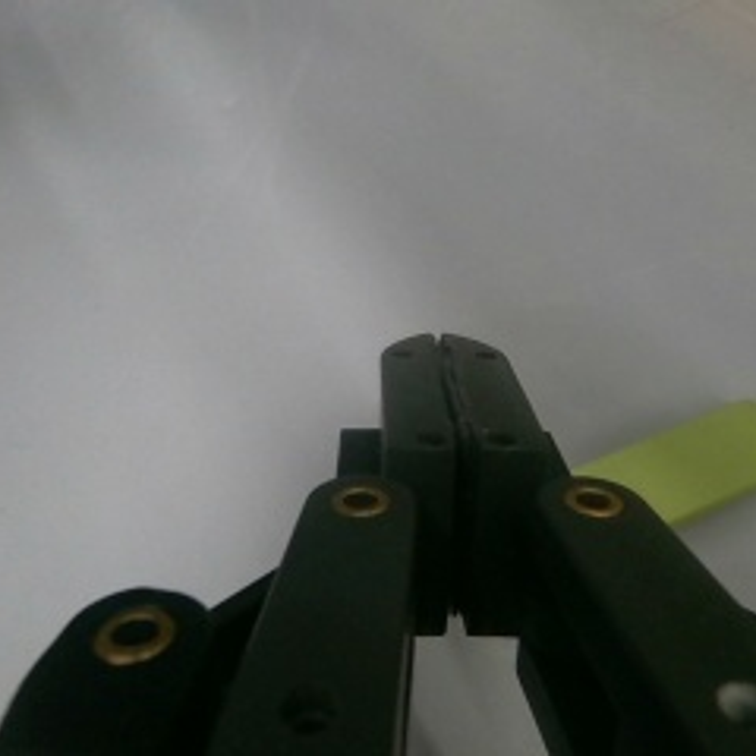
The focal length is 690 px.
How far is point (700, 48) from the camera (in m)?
0.17
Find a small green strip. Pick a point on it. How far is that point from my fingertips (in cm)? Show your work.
Where the fingertips would meet: pixel (437, 417), depth ~ 11.2 cm
Small green strip: pixel (719, 458), depth ~ 11.1 cm
Ahead = object depth - fingertip depth = 11.1 - 11.2 = -0.1 cm
Right of the fingertips ~ 4.6 cm
Down from the fingertips ~ 0.7 cm
Distance = sqrt(ahead**2 + right**2 + down**2) = sqrt((-0.1)**2 + 4.6**2 + 0.7**2) = 4.7 cm
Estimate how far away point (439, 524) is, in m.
0.08
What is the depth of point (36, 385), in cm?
12.2
